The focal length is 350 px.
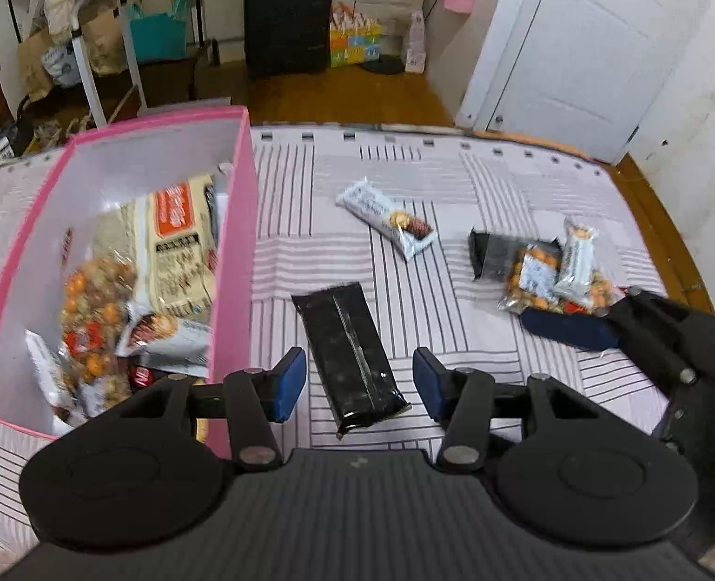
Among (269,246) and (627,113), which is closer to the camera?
(269,246)

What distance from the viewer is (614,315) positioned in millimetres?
144

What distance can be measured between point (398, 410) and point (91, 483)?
236mm

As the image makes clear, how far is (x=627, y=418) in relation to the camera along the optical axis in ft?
0.879

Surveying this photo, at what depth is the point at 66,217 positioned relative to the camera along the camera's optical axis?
25.1 centimetres

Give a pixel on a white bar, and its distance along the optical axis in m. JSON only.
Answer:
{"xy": [387, 217], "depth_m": 0.330}

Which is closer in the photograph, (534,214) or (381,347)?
(381,347)

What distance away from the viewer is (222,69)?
4.223 feet

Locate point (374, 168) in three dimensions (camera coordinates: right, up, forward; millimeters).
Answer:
(21, 146, 400)

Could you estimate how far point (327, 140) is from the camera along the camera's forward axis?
0.427m

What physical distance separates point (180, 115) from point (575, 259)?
410 mm

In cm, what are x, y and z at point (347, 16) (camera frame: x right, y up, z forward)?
(-4.7, 125.3, 122.9)

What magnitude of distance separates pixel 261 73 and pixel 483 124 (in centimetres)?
97.4

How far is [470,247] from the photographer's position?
1.162ft

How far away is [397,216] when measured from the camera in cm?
32.8

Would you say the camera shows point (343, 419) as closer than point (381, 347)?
Yes

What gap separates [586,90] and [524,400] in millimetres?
1560

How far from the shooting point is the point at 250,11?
0.981 meters

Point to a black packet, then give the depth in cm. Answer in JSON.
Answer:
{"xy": [348, 354], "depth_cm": 27.5}

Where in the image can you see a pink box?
(236, 247)
